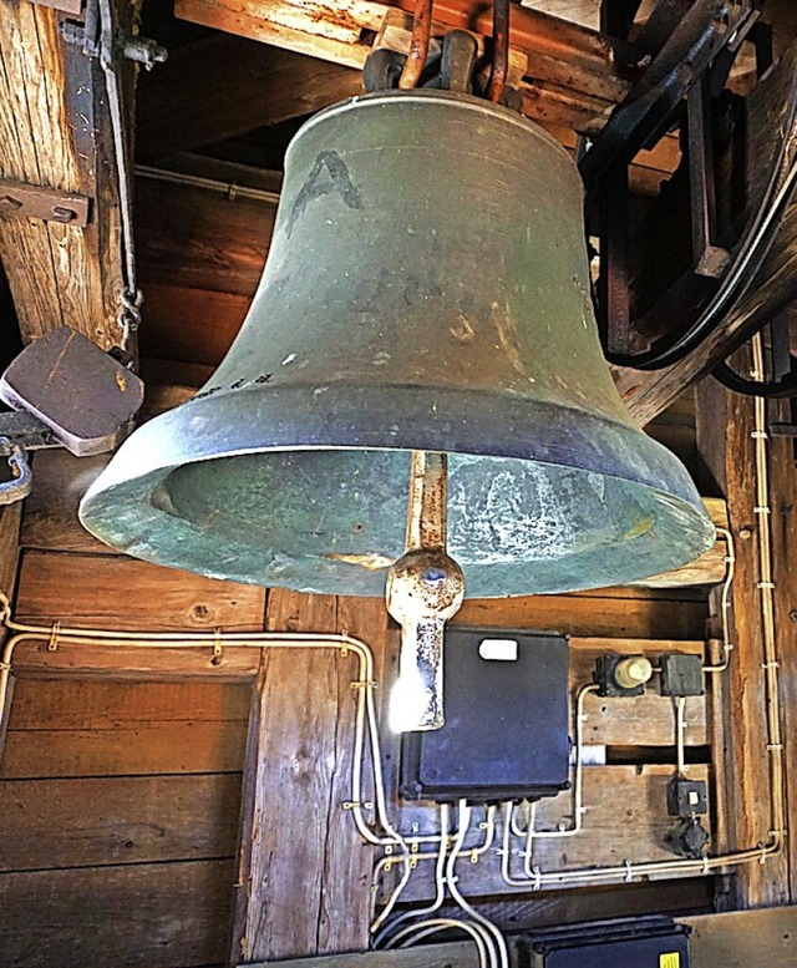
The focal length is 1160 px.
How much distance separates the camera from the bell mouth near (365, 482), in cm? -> 198 cm
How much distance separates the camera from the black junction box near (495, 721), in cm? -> 277 cm
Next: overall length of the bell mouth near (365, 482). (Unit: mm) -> 985 mm
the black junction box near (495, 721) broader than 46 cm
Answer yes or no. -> no
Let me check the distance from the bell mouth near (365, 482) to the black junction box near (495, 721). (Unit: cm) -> 101 cm
